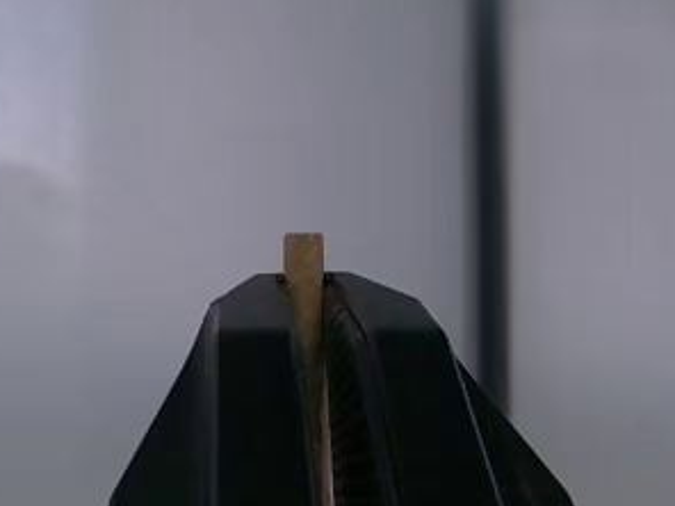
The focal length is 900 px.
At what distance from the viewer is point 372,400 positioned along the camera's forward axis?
0.246 feet

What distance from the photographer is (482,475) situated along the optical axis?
6.9 cm

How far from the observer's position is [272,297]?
0.089m

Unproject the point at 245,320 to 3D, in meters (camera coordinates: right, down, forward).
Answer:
(-0.008, 0.006, 0.081)

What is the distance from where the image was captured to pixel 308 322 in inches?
3.63

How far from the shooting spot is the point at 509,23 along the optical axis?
0.761 metres

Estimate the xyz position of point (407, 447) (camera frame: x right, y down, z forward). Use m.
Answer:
(0.005, 0.015, 0.071)

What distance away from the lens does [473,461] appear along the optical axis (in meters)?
0.070

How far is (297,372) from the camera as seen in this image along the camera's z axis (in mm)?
75

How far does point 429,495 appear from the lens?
0.067 meters

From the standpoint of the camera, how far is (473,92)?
743mm
